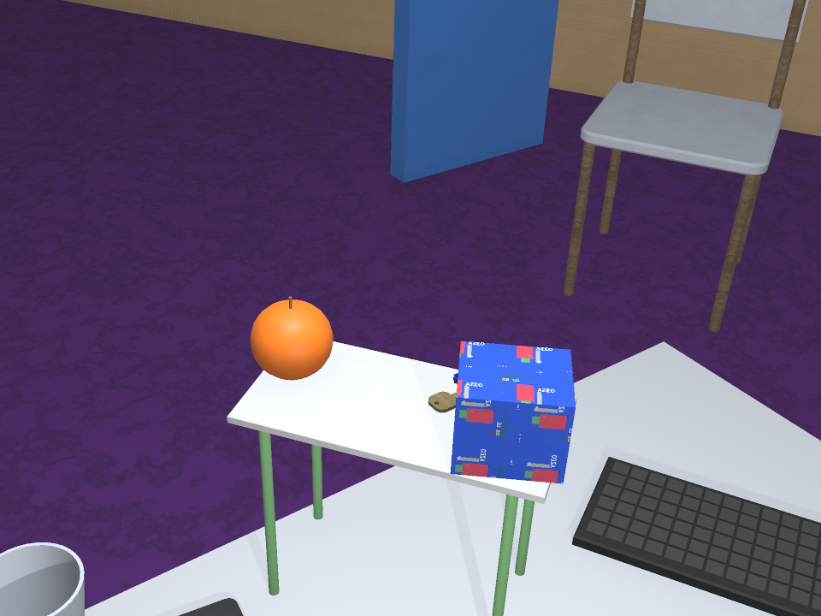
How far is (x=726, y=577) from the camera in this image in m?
0.903

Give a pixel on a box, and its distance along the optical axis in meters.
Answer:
[513, 412], 0.690 meters

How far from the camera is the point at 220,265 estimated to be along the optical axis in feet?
8.700

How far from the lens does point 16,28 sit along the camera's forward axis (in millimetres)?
4283

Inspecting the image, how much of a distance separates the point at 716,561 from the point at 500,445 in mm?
339

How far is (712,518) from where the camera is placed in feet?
3.169

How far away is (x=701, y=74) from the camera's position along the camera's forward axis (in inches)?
142.88

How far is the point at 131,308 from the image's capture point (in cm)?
246.1

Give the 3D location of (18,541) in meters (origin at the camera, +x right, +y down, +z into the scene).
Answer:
(-0.721, 0.429, 1.800)

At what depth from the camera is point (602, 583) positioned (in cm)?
91.4

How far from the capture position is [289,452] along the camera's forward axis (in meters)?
2.030

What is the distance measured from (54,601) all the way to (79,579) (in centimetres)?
5.5

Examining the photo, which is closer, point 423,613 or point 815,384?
point 423,613

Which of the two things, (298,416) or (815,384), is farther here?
(815,384)

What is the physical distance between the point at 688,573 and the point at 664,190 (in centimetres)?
238.4

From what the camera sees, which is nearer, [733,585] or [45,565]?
[45,565]

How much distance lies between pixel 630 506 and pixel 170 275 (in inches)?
73.24

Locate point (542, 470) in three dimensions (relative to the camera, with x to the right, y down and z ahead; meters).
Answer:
(0.097, 0.119, 0.717)
